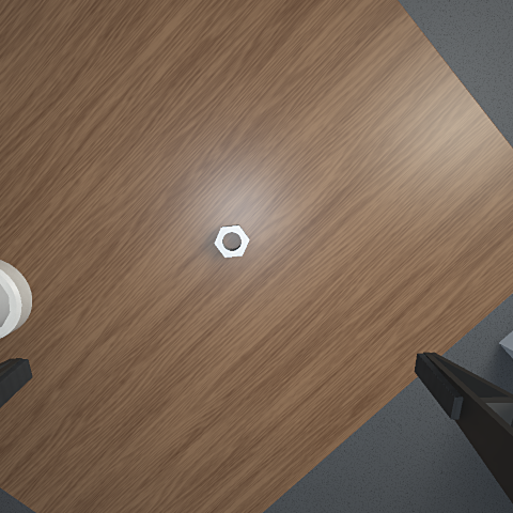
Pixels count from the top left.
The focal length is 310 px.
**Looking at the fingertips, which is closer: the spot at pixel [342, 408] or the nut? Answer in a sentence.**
Of the spot at pixel [342, 408] and the nut, the one closer to the gripper's fingertips is the nut.

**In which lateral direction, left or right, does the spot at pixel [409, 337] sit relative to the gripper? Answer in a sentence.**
To line up with the spot at pixel [409, 337], the gripper must shift right.

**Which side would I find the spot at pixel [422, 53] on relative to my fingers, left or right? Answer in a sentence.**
To center on the spot at pixel [422, 53], the arm must translate right.

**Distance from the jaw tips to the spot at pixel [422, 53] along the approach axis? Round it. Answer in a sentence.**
Only counting the approach direction, the spot at pixel [422, 53] is forward of the fingertip plane by 29 cm.

